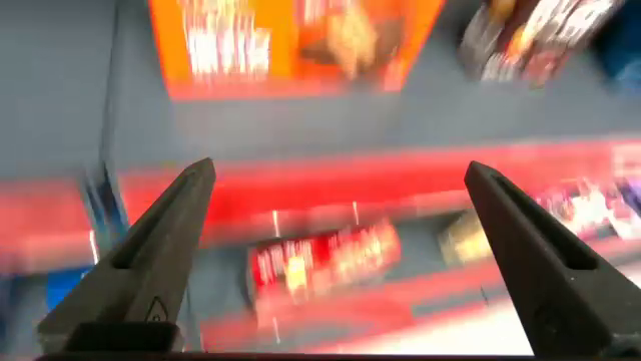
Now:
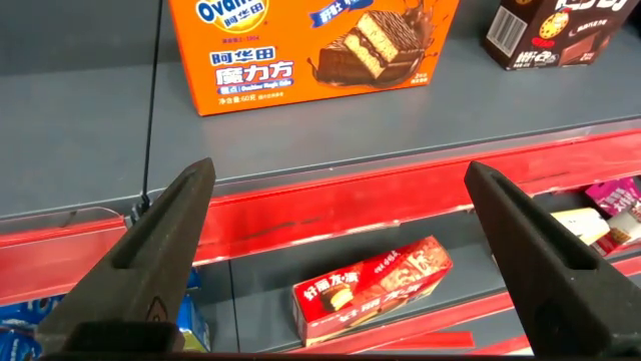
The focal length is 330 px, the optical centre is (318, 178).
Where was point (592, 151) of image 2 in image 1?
[536, 166]
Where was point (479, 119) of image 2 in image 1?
[443, 126]
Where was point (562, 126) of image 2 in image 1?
[514, 141]
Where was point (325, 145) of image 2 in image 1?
[295, 137]
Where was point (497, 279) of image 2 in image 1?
[439, 265]
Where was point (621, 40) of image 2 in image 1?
[575, 63]
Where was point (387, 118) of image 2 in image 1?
[358, 116]
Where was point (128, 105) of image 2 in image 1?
[88, 70]
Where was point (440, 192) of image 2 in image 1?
[399, 191]
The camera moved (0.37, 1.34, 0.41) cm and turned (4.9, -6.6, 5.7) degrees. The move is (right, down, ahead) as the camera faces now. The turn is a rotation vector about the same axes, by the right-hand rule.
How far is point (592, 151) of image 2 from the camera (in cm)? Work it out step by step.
Match in image 1: (536, 166)
Lens distortion: small
Corrected for the turn = (536, 166) rotated by (-4.9, 6.6, -5.7) degrees = (594, 169)
Shift in y = 169 - 151 = 18 px
Pixels from centre = 169 - 178 = -9 px
Depth = (focal length × move down - pixels from centre × move ahead) / shift = (330 × 1.34 - (-9) × 0.41) / 18 = (442.2 - (-3.69)) / 18 = 445.89 / 18 = 24.8 cm
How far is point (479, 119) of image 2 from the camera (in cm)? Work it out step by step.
Match in image 1: (443, 126)
Lens distortion: small
Corrected for the turn = (443, 126) rotated by (-4.9, 6.6, -5.7) degrees = (482, 138)
Shift in y = 138 - 119 = 19 px
Pixels from centre = 138 - 178 = -40 px
Depth = (focal length × move down - pixels from centre × move ahead) / shift = (330 × 1.34 - (-40) × 0.41) / 19 = (442.2 - (-16.4)) / 19 = 458.6 / 19 = 24.1 cm
